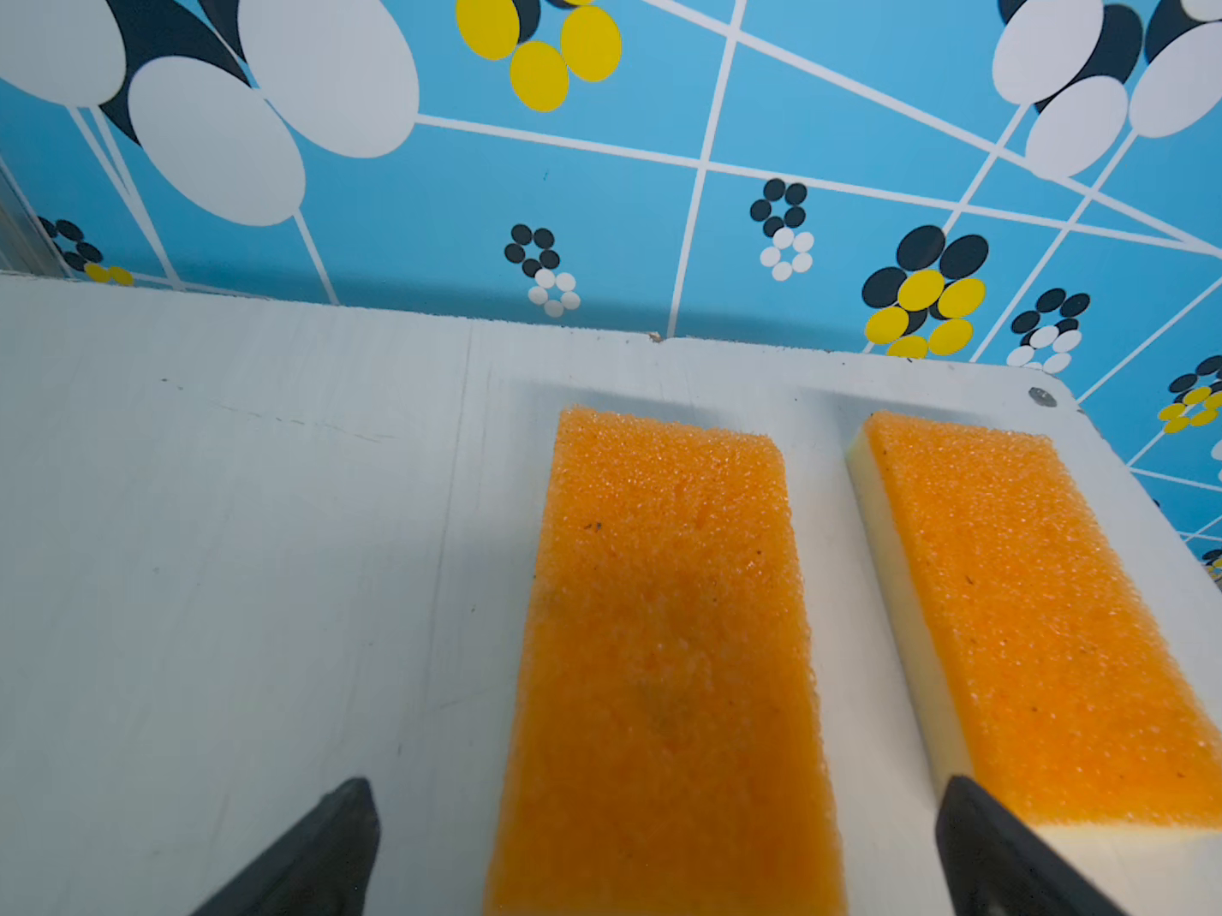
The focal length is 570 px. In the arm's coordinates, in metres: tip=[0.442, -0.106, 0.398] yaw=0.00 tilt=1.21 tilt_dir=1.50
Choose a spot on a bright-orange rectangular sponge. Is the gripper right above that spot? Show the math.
Bright-orange rectangular sponge: at (666, 811)
Where the gripper would land: (631, 836)
Error right in the image ~ 0.006 m
Error up in the image ~ 0.004 m
Image right, in the arm's axes = (cos(yaw), sin(yaw)) = (cos(0.00), sin(0.00)) = (1.000, 0.000)
Image up, in the arm's axes = (-sin(yaw), cos(yaw)) = (0.000, 1.000)
Move = error right * image right + error up * image up = 0.006 * (1.000, 0.000) + 0.004 * (0.000, 1.000) = (0.006, 0.004) m
Goal = tip + move = (0.442, -0.106) + (0.006, 0.004) = (0.448, -0.102) m
Length of the move = sqrt(0.006**2 + 0.004**2) = 0.007 m
Lined up (within 0.02 m)? 0.007 < 0.02, so yes
